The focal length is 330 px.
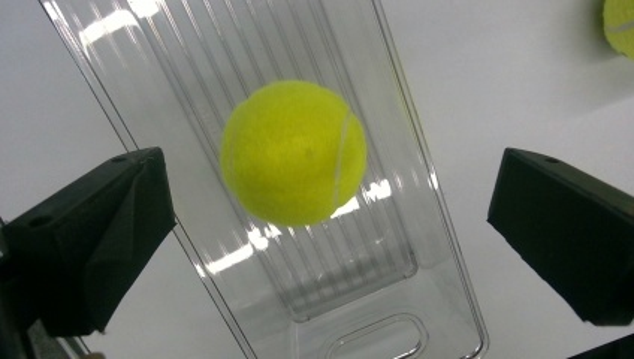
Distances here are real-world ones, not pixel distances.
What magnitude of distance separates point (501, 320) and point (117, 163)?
10.36 inches

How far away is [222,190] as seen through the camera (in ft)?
0.625

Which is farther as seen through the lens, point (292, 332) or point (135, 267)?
point (292, 332)

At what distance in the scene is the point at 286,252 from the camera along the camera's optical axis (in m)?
0.204

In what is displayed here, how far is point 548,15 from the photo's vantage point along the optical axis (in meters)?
0.185

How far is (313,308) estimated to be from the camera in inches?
8.48

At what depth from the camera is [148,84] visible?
173 millimetres

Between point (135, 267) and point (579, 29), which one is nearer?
point (135, 267)

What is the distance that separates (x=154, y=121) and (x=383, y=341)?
0.174 m

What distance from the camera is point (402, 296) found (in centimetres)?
22.1

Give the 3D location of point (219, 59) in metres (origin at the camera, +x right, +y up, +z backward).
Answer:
(-0.053, 0.065, -0.174)

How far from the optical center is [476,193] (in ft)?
0.684

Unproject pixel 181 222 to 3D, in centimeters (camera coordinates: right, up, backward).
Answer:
(-8.1, -2.5, -19.3)

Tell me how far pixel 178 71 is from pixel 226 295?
137 mm

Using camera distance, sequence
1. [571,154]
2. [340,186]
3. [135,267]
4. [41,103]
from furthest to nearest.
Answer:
[571,154]
[41,103]
[340,186]
[135,267]

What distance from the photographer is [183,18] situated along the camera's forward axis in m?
0.168

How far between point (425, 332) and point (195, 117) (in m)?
0.169

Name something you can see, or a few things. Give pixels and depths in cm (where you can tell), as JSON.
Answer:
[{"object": "clear plastic tray", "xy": [440, 247]}, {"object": "yellow tennis ball", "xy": [295, 154], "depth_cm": 12.3}]
